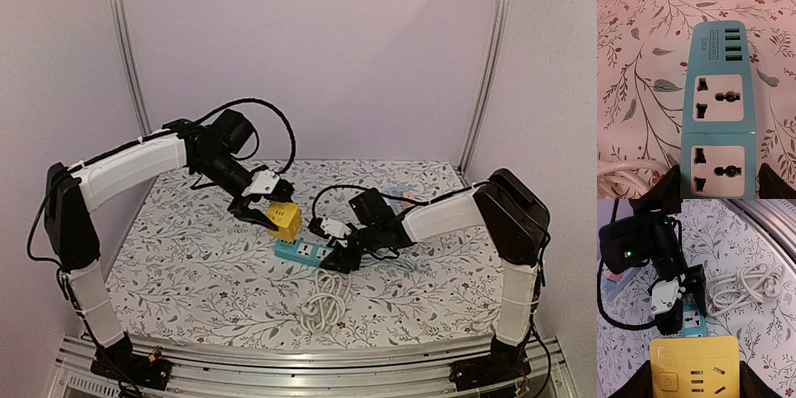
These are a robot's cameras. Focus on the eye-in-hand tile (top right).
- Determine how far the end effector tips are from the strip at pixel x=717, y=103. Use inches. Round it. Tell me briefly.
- roughly 2 inches
